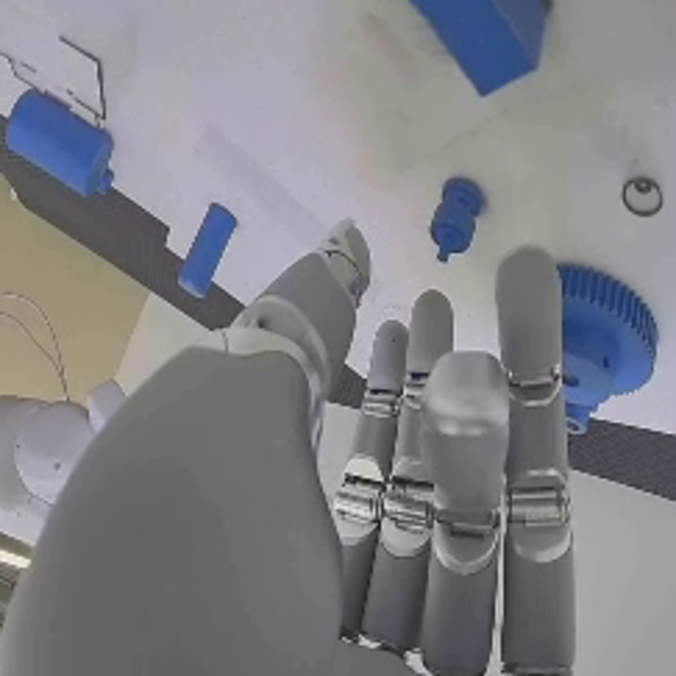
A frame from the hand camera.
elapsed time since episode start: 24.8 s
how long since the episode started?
24.8 s
How far is the blue gear @ column 596, row 332 from me, looking through this camera, in mm? Tell me briefly.
Roughly 112 mm.
Checking: how far is the spot at column 349, row 193 from the blue gear @ column 596, row 332, in mm? Tell me briefly.
Just about 95 mm.
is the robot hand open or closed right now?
open
depth from camera for the spot at column 257, row 143
Answer in mm. Tell me briefly.
Approximately 142 mm.
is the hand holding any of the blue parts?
No, the hand is empty.
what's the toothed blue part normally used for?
transmitting rotation between parts
